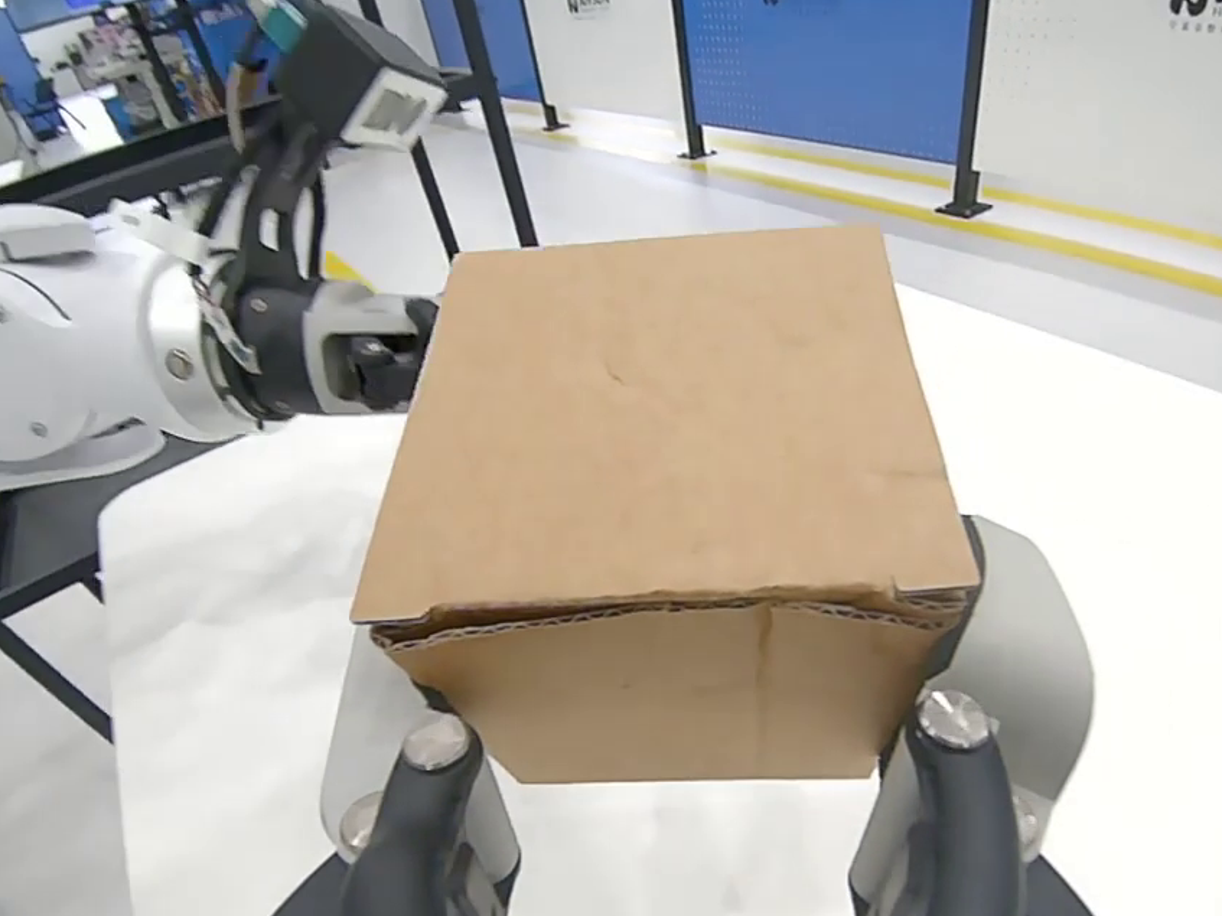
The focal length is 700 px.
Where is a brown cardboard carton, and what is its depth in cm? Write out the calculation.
Location: (668, 530)
Edge pixels: (381, 510), (952, 500)
Size in pixels = sqrt((952 - 381)**2 + (510 - 500)**2) = 571 px
Real size ~ 7.4 cm
Distance = focal length * real size / size in pixels = 700 * 7.4 / 571 = 9.1 cm
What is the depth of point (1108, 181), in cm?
192.6
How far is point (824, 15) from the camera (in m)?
2.260
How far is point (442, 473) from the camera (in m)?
0.095
